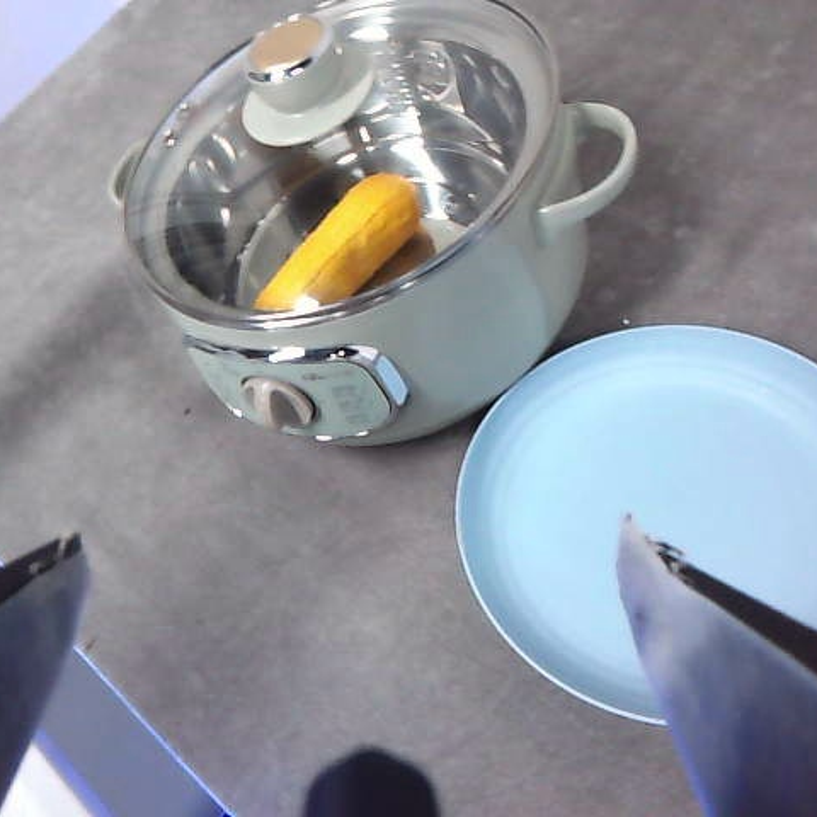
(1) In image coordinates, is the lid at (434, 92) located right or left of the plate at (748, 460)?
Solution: left
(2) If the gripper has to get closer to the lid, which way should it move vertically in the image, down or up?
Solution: up
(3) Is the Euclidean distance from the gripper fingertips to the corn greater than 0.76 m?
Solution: no
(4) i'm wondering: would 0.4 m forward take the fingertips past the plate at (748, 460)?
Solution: yes
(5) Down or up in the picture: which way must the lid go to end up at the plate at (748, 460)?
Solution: down
